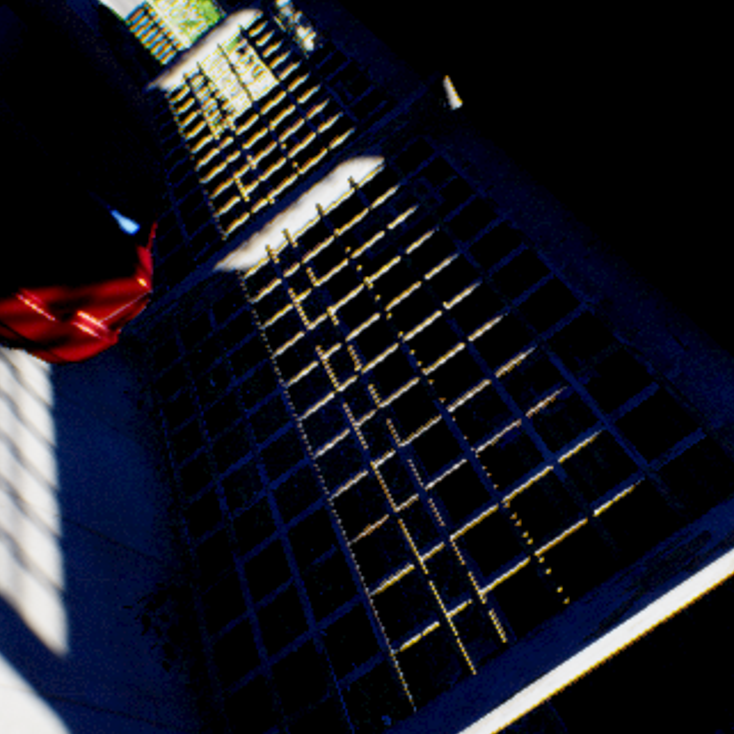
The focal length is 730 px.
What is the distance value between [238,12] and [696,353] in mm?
8409

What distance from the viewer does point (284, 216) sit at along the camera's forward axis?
6813 mm

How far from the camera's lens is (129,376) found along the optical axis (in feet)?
21.8

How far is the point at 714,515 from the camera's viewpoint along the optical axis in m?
3.11

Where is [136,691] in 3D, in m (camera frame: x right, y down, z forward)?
(-1.23, 1.78, 3.94)

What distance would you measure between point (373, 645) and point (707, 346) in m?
4.53

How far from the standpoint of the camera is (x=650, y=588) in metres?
3.08

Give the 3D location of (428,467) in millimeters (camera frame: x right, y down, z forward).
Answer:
(851, 1362, 9447)

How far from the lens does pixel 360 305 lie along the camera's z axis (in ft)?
40.0

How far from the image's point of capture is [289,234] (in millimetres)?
6796

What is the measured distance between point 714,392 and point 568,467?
452 cm

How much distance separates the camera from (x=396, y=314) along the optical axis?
1157 centimetres

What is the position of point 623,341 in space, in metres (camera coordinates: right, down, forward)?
(1.49, -0.13, 4.11)

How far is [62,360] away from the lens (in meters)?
5.04

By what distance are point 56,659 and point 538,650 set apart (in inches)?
93.4

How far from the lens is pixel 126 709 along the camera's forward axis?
3.79 metres

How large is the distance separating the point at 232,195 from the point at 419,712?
15.1 m
